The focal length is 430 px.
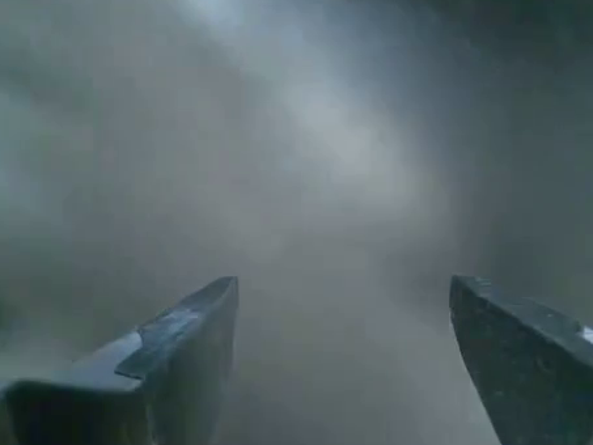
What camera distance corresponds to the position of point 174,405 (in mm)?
67

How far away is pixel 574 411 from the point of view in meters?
0.063

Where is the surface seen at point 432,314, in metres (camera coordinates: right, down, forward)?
(0.074, 0.050, 0.228)

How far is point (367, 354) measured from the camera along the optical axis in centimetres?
24.0

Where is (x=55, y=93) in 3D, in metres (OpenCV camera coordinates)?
(-0.178, -0.096, 0.316)

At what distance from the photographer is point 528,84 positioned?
8.28 inches

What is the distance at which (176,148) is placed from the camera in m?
0.281

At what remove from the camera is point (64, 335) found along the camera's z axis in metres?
0.314

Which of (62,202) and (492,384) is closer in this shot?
(492,384)

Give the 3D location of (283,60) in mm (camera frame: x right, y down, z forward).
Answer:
(-8, -98, 255)

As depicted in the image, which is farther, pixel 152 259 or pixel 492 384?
pixel 152 259

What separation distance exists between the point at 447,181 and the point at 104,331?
0.251m

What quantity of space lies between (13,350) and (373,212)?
0.298 metres

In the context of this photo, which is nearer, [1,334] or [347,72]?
[347,72]

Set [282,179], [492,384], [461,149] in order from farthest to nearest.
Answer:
1. [282,179]
2. [461,149]
3. [492,384]

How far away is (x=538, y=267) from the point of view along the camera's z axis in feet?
0.689

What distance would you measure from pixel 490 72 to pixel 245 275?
180 mm

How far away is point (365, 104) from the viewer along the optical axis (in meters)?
0.239

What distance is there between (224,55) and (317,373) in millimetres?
204

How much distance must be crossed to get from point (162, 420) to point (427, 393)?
200mm

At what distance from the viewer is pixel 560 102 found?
0.674 ft

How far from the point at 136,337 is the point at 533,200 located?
0.205 metres

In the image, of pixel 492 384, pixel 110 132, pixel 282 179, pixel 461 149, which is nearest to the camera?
pixel 492 384
